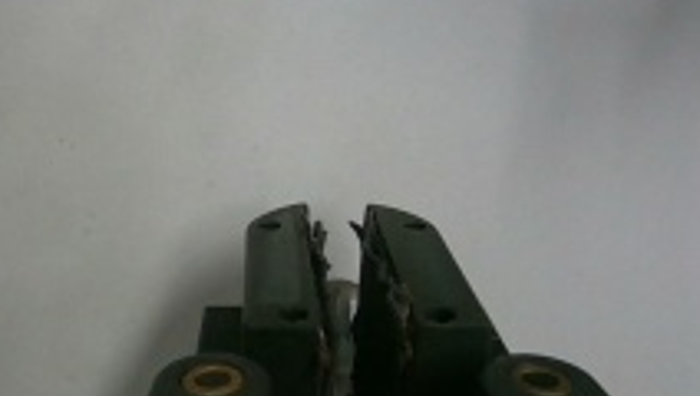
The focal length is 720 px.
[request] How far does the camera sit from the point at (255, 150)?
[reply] 118 millimetres.
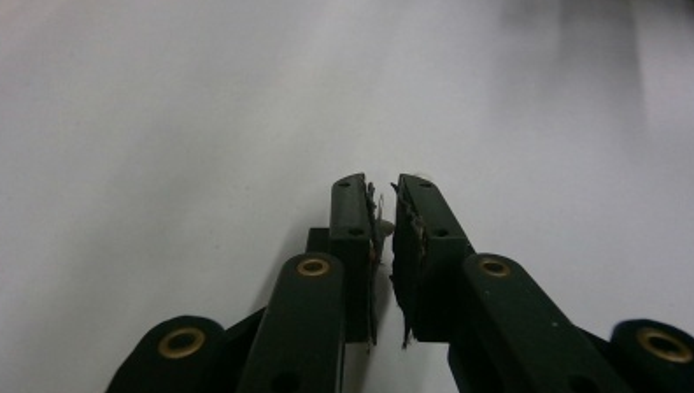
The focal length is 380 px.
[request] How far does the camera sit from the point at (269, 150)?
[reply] 129 millimetres.
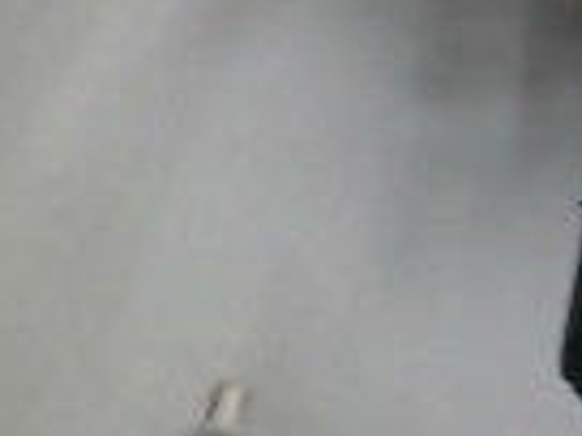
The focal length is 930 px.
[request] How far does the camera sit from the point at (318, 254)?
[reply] 197 millimetres.
